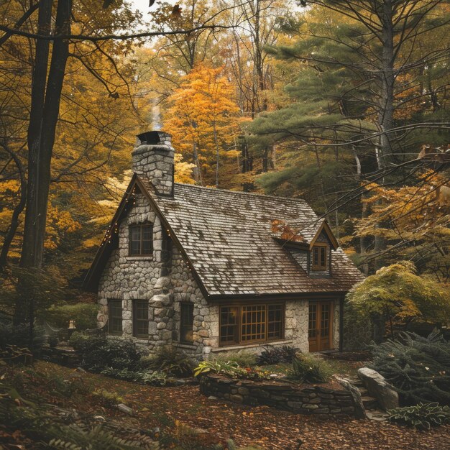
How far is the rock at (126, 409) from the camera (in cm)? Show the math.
Edges: (117, 405), (133, 413)
Physical size ≈ 30.5 cm
Size in pixels = √((133 − 117)² + (413 − 405)²) = 18 px
Focal length ≈ 470 px
Distance from the camera = focal length × physical size / size in pixels = 470 × 30.5 / 18 = 796.4 cm
